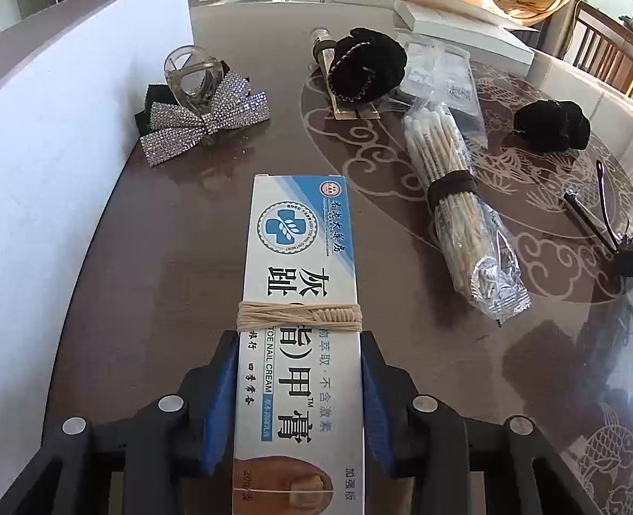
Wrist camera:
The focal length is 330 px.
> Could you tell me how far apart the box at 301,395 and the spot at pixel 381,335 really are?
5.3 centimeters
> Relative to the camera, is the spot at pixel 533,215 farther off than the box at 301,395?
yes
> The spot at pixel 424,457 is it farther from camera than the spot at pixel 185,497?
no
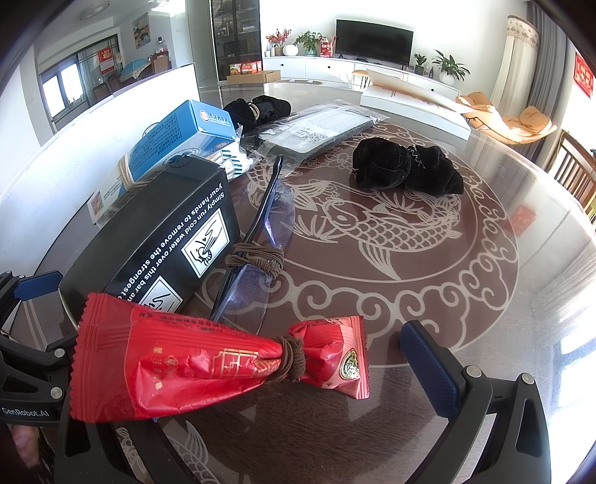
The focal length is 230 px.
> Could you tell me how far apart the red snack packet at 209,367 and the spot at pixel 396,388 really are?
9.1 centimeters
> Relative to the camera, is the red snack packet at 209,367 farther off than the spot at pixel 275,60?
no
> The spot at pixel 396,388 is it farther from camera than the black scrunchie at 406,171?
no
